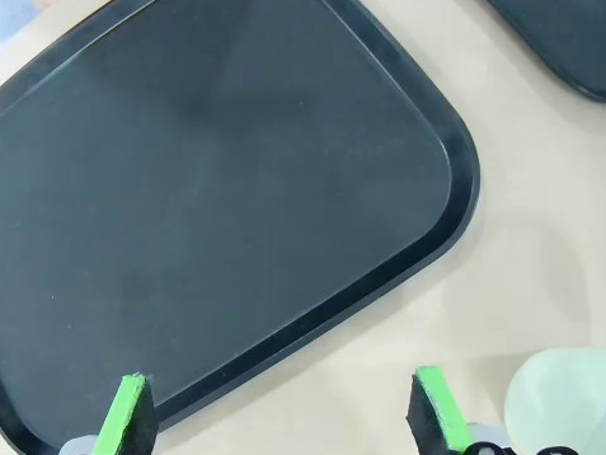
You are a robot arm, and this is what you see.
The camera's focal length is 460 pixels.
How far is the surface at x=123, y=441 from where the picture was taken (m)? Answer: 0.10m.
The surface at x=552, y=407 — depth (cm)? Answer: 23cm.
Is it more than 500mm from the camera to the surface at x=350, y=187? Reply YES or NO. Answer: NO.
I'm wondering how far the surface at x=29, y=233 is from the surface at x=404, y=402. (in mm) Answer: 258mm.
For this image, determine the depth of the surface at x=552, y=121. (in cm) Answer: 26cm.
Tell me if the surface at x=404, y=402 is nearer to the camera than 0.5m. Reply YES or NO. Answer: YES.
